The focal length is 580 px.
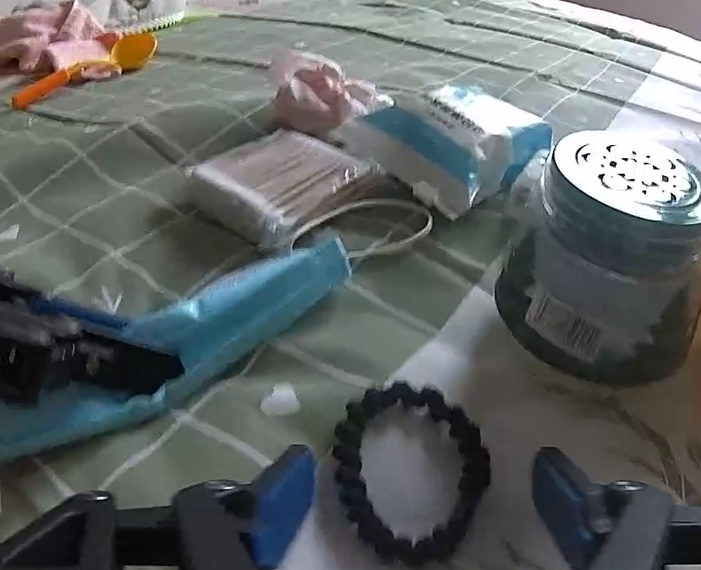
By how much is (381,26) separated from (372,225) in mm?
484

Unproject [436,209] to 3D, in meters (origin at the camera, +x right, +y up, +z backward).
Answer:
(0.044, 0.039, -0.293)

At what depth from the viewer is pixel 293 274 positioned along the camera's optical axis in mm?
214

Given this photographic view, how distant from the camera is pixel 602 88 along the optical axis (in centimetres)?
52.7

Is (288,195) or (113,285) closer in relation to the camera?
(113,285)

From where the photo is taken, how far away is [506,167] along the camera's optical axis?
11.84 inches

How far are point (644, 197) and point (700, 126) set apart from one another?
395mm

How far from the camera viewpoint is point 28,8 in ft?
1.94

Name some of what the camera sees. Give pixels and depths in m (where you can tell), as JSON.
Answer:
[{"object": "black bead bracelet", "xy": [413, 472]}, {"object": "green-lidded jar", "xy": [613, 271], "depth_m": 0.173}, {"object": "mask", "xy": [251, 302], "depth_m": 0.205}]

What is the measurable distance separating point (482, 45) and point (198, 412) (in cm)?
57.8

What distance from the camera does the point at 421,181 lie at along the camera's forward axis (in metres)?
0.28

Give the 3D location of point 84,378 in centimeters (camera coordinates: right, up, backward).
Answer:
(-8.2, -2.7, -16.2)

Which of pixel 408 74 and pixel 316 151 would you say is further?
pixel 408 74

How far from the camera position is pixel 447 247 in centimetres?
26.8

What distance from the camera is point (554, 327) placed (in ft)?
0.63

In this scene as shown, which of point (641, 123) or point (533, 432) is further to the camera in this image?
point (641, 123)

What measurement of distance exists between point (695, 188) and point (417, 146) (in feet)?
0.48

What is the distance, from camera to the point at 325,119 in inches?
13.14
